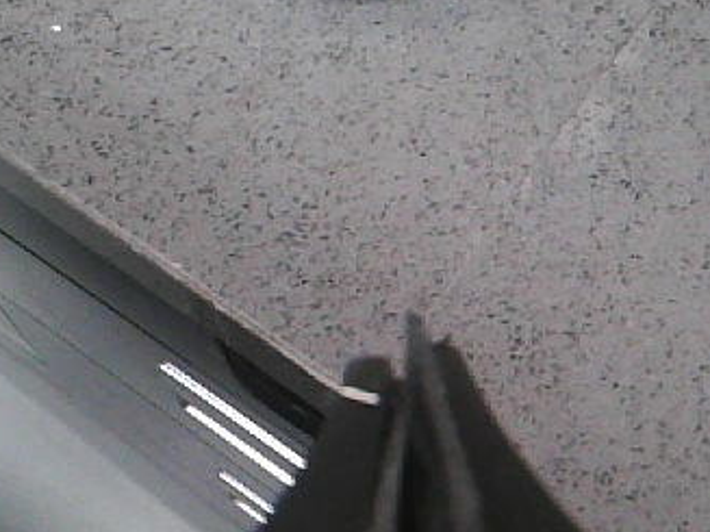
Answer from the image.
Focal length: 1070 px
**Is the gap between the camera and the surface at (105,522) smaller than 0.6 metres?**
No

**What's the depth to the surface at (422,315)?**
Estimated at 0.343 metres.

**i need the depth for the surface at (604,46)**
It's about 0.386 metres away.

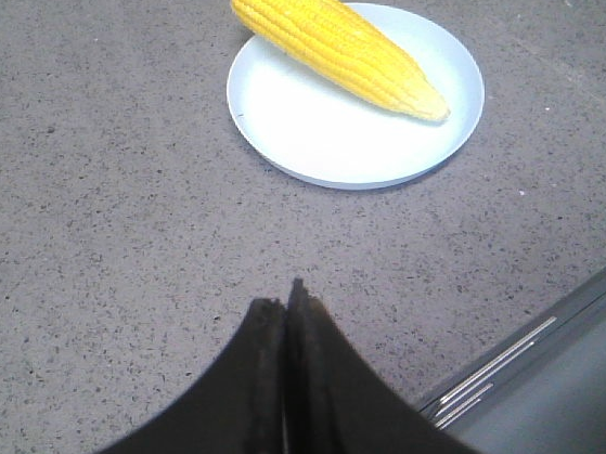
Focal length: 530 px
**Is the gap between the camera and the surface at (207,180) smaller than 0.2 metres?**
No

**What's the depth to the surface at (278,72)?**
Estimated at 0.410 metres.

**i need the depth for the surface at (545,308)**
It's about 0.309 metres away.

